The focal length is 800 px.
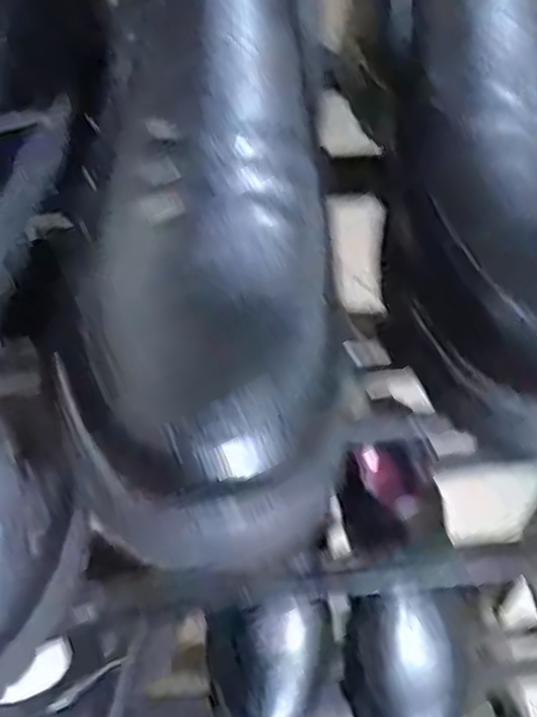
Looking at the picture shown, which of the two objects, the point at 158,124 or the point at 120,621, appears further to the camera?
the point at 120,621

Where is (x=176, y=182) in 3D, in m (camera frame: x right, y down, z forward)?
(-0.029, -0.056, 0.252)

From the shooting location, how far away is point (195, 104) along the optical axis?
0.837 feet

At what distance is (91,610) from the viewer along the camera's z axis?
0.480m

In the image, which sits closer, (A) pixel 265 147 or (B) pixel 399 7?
(A) pixel 265 147

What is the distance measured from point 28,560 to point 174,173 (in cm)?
29.1

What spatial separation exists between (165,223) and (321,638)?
0.480 metres

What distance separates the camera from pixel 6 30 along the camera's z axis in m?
0.322

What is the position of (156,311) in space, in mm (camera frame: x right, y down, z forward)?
(-37, -16, 266)

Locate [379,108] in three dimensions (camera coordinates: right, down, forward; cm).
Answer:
(4.9, -10.9, 33.9)

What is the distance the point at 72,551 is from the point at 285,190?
1.009ft

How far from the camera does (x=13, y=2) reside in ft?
1.022

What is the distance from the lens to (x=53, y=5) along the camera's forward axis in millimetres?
330

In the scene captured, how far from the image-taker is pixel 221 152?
0.251 metres

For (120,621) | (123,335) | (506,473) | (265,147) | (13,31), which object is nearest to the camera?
(265,147)

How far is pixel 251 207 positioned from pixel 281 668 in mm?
468

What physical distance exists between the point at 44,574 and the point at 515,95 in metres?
0.360

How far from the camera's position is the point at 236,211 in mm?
249

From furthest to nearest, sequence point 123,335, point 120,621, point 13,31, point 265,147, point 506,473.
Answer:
point 506,473 → point 120,621 → point 13,31 → point 123,335 → point 265,147

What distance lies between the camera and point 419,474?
0.671 m

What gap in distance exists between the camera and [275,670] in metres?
0.621
